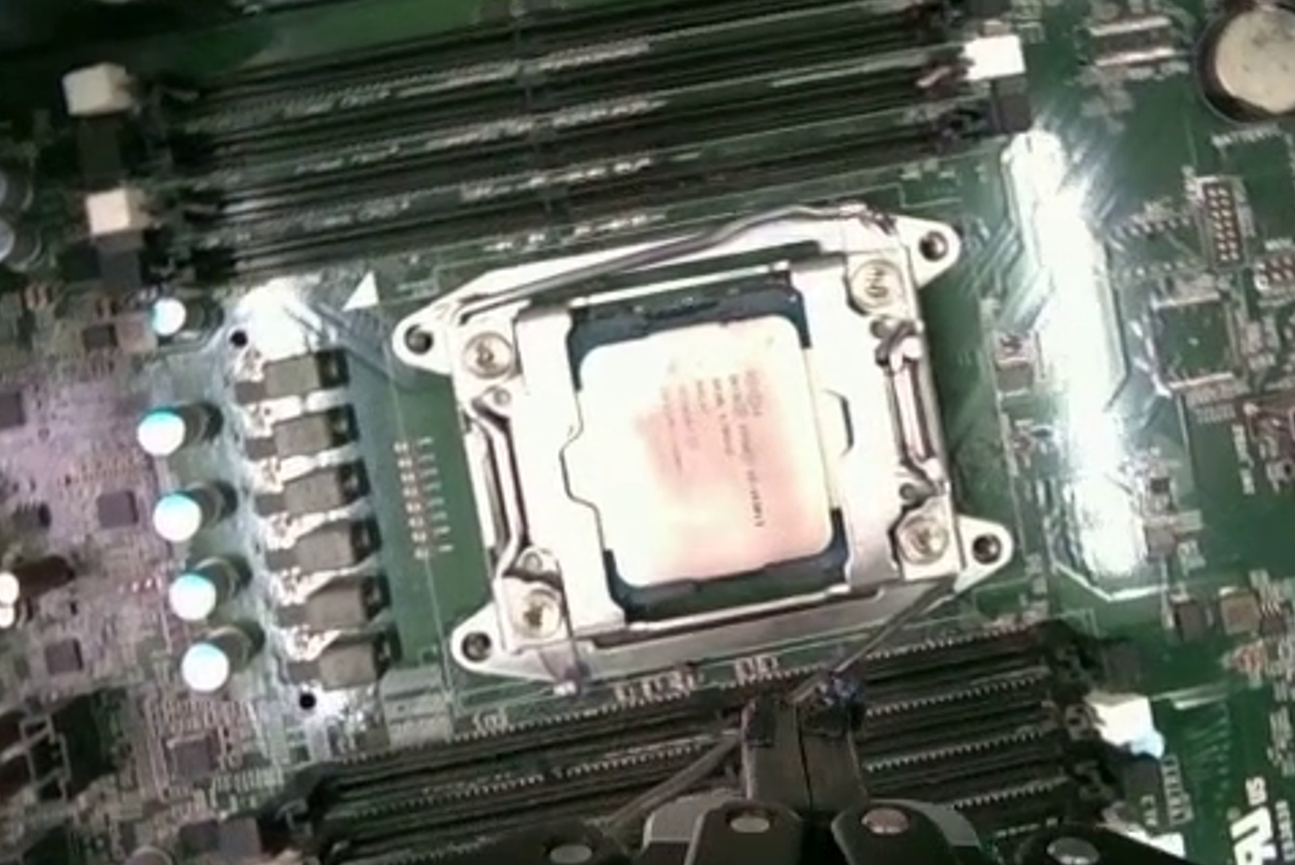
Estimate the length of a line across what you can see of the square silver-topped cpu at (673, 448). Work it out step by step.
True span ≈ 8.4 cm
Opposite edges: (476, 487), (934, 399)
Span in pixels = √((934 - 476)² + (487 - 399)²) = 466 px
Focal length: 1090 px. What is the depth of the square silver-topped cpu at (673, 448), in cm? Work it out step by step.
Distance from the camera = focal length × true span / span in pixels = 1090 × 8.4 / 466 = 19.6 cm
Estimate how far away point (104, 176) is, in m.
0.177
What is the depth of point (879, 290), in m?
0.193
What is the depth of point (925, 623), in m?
0.199
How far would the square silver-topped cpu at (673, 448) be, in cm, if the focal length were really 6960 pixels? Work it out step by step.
Distance from the camera = focal length × true span / span in pixels = 6960 × 8.4 / 466 = 125.5 cm
